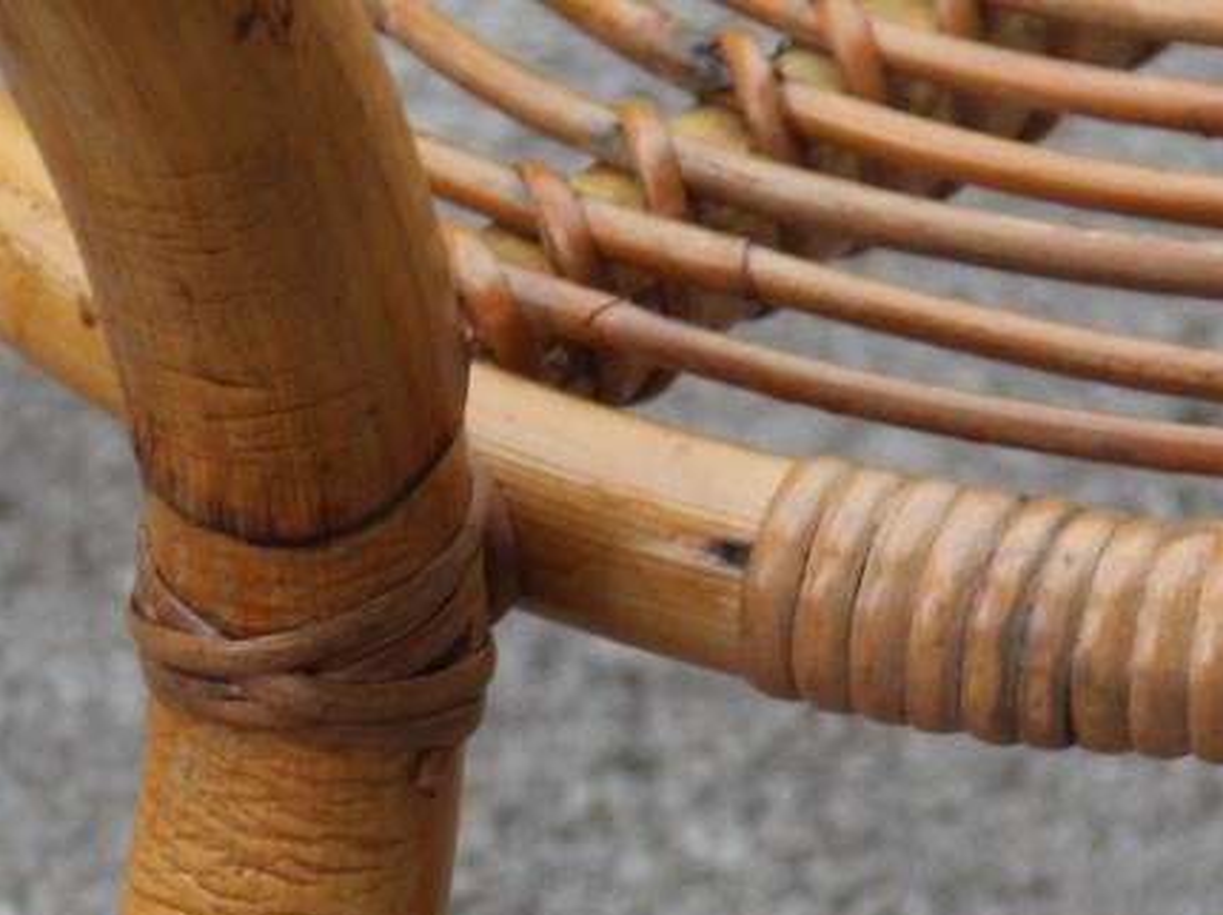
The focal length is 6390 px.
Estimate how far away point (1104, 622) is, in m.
0.677
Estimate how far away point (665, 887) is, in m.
1.028
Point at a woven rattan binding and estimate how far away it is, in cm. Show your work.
Location: (340, 654)
Edges: (146, 674), (488, 634)
Span in the image = sqrt((488 - 146)**2 + (674 - 634)**2) = 344 px
Real span ~ 3.6 cm
Depth = focal length * real span / span in the image = 6390 * 3.6 / 344 = 66.9 cm
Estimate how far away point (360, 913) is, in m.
0.687
